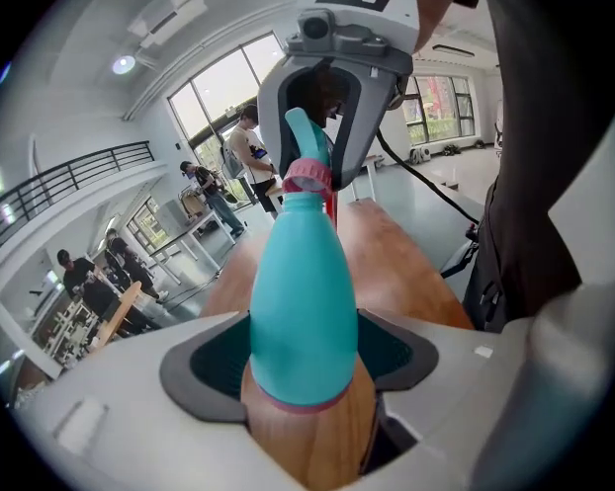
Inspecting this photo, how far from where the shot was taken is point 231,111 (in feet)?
8.789

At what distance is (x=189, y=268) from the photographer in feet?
8.478

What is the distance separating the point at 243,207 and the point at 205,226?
52.25 inches

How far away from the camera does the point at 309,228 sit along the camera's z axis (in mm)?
100

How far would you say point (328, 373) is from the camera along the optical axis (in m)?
0.084

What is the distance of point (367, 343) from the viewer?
9.2 centimetres

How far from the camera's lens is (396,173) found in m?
2.833

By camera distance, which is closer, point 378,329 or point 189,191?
point 378,329

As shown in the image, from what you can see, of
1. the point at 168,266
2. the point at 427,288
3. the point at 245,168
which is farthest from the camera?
the point at 168,266

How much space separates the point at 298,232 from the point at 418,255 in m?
0.293

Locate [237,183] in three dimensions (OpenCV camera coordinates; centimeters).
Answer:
(-204.3, -182.0, 393.3)

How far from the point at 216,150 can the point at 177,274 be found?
3.336 meters

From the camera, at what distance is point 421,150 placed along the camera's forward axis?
9.976ft

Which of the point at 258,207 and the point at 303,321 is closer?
the point at 303,321

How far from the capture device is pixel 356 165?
8.1 cm

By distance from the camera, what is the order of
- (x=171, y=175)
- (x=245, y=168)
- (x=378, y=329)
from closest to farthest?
(x=378, y=329) < (x=245, y=168) < (x=171, y=175)

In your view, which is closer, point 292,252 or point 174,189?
point 292,252

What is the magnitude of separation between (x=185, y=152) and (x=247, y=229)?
3032 millimetres

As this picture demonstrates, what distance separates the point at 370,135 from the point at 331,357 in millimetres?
141

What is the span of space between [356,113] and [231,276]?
0.516 meters

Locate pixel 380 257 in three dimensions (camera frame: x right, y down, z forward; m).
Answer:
(0.159, 0.027, 0.310)

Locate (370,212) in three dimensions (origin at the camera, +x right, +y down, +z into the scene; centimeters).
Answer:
(20.0, -10.3, 44.9)

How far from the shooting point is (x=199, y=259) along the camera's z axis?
271.8cm
